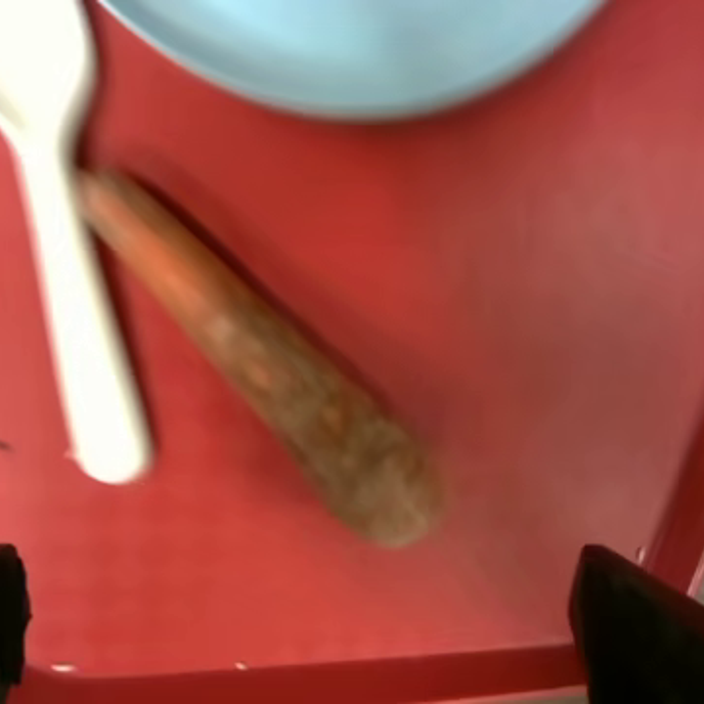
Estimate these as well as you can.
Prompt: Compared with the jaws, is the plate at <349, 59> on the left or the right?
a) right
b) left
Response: a

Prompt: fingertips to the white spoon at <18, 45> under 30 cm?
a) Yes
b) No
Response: a

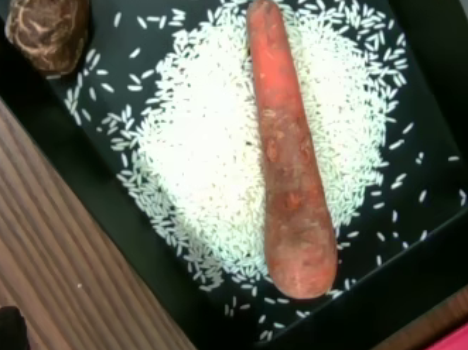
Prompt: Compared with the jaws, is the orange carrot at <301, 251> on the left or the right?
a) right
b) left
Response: a

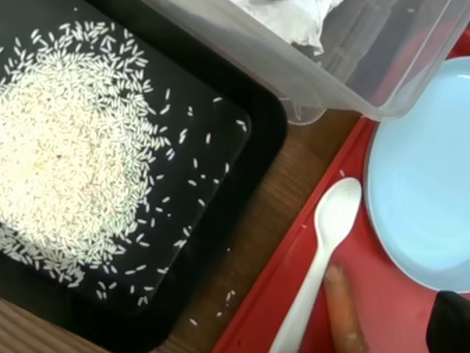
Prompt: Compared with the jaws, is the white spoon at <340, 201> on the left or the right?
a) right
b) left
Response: a

